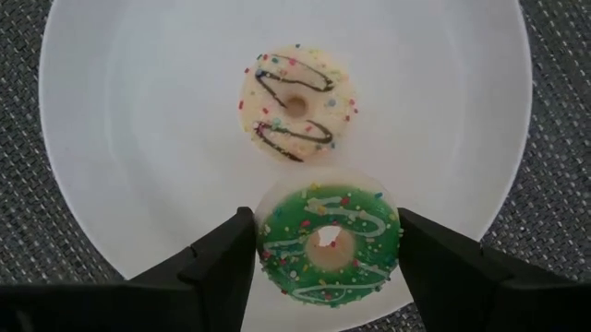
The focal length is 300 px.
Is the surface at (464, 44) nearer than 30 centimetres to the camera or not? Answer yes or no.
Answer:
Yes
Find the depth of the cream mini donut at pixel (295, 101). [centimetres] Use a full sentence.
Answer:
The photo places the cream mini donut at pixel (295, 101) at a depth of 11.8 centimetres.
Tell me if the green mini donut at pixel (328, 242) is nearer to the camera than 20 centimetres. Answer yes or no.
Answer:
Yes
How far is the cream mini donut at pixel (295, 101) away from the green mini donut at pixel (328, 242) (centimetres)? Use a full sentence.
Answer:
The actual distance between the cream mini donut at pixel (295, 101) and the green mini donut at pixel (328, 242) is close to 5.5 centimetres.
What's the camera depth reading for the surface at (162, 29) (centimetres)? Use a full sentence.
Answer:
In camera coordinates, the surface at (162, 29) has a depth of 13.5 centimetres.
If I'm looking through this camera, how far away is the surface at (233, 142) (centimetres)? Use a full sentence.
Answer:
The distance from the camera to the surface at (233, 142) comes out to 13.7 centimetres.
